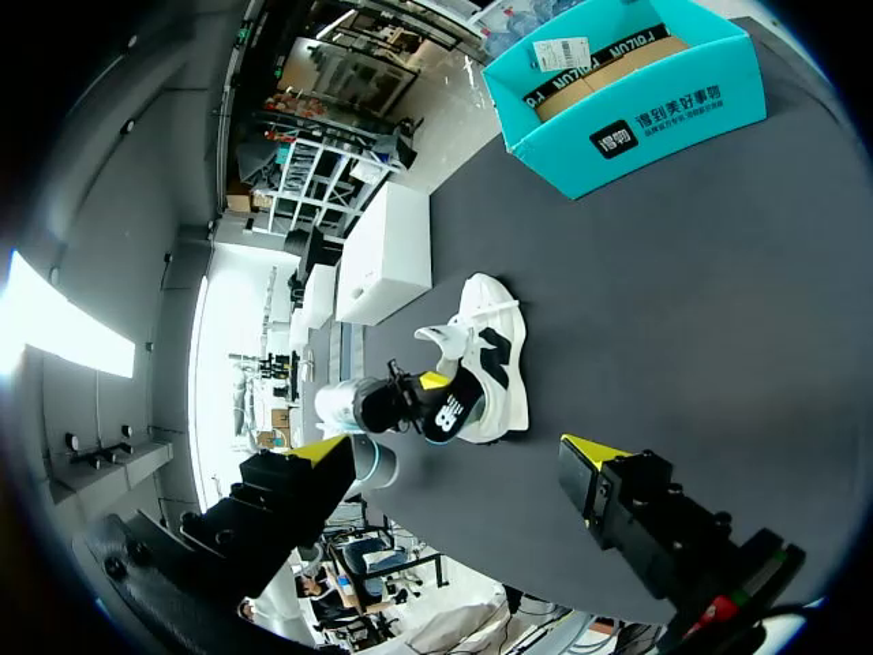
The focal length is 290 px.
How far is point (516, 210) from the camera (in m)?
0.50
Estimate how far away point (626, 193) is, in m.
0.33
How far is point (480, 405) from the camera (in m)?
0.43
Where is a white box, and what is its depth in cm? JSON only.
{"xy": [386, 251], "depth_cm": 63.3}
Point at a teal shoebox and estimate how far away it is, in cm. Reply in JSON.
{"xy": [589, 160], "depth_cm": 30.9}
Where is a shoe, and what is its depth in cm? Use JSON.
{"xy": [486, 326], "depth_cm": 45.3}
